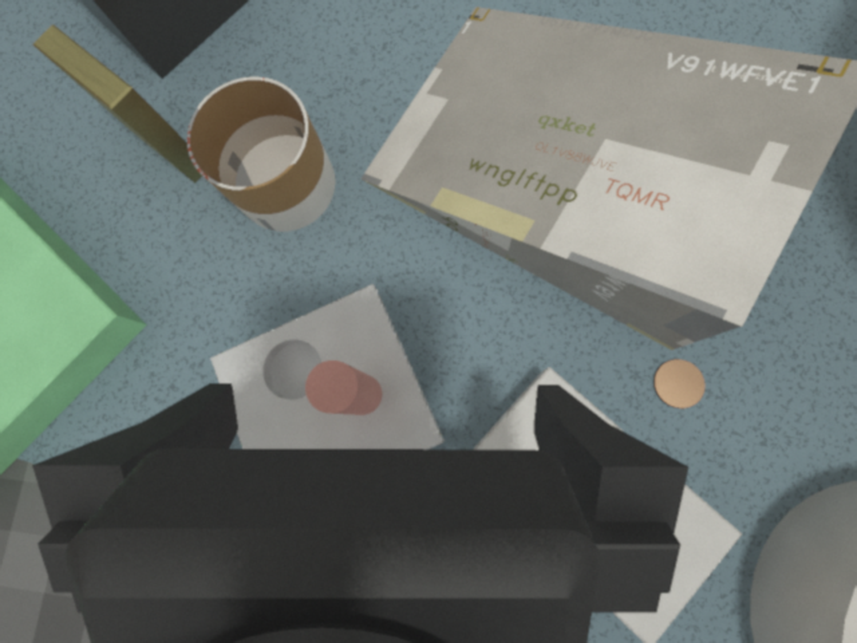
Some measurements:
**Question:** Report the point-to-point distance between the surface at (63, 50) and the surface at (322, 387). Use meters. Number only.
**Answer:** 0.166

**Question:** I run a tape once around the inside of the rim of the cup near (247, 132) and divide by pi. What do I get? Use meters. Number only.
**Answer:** 0.046

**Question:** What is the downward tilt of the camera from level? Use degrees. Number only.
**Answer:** 78

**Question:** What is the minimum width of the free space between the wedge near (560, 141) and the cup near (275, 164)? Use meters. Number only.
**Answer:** 0.012

